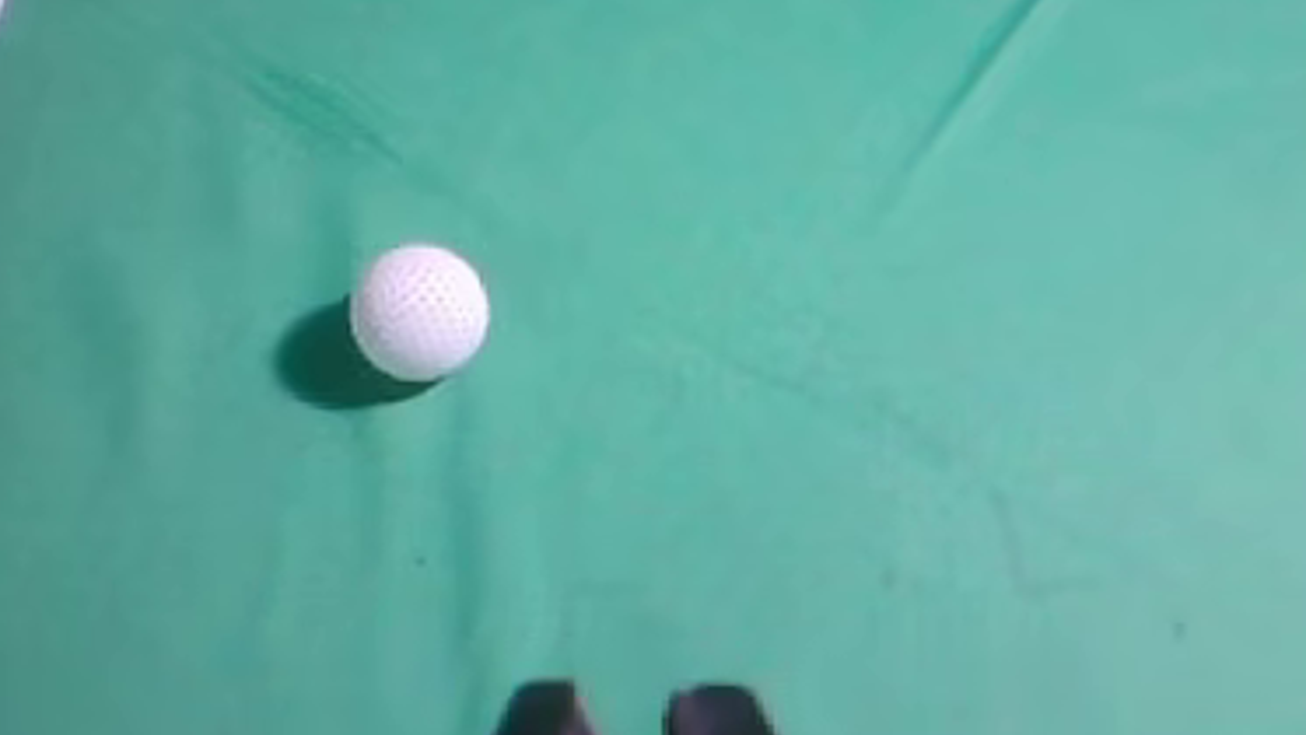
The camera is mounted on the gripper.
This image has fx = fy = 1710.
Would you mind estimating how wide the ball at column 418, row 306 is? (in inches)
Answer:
1.6 in
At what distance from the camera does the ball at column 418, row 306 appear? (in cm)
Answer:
49.4 cm
